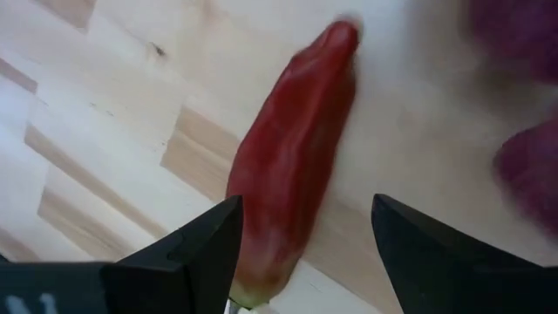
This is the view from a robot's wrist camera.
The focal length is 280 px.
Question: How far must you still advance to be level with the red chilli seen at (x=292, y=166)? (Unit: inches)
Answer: 0.4

